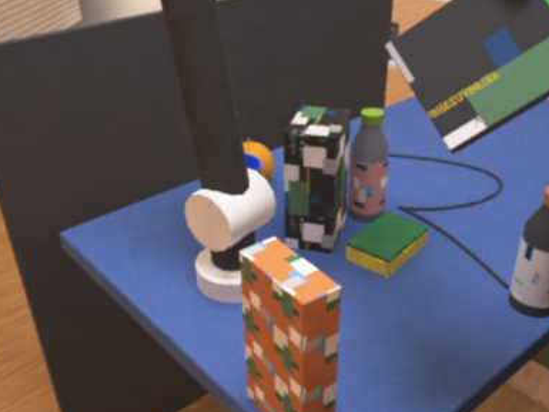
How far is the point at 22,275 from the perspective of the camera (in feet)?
3.703

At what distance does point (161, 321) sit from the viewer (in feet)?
2.298

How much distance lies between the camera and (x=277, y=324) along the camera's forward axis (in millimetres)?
496

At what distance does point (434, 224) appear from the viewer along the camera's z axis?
2.824 ft

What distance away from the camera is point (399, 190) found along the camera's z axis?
3.148ft

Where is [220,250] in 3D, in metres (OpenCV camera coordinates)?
(-0.062, 0.050, 0.691)

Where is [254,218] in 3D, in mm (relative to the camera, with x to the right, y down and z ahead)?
(-23, 15, 692)

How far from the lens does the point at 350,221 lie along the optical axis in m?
0.882

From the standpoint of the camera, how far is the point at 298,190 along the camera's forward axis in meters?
0.777

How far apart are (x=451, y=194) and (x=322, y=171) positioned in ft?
0.939

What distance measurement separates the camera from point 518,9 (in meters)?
0.402

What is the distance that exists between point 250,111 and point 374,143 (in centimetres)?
57.4

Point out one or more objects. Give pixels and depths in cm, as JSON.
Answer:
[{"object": "sponge", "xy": [387, 243], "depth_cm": 78.1}, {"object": "bottle", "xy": [368, 168], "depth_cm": 83.3}, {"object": "box", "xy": [315, 177], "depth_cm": 76.1}]
